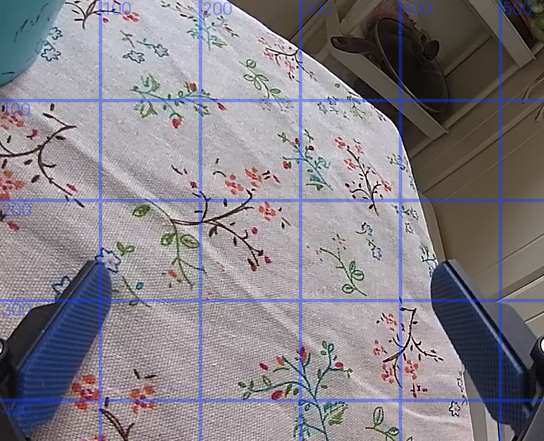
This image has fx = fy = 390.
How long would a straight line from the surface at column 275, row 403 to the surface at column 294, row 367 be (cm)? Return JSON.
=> {"result_cm": 1.8}
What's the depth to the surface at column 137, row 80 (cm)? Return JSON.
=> {"result_cm": 16.5}
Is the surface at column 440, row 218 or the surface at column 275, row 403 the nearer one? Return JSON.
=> {"result": "surface at column 275, row 403"}
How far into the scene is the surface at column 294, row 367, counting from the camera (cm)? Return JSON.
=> {"result_cm": 14.4}
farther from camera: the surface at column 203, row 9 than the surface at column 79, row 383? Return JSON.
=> {"result": true}
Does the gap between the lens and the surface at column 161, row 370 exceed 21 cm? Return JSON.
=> {"result": false}
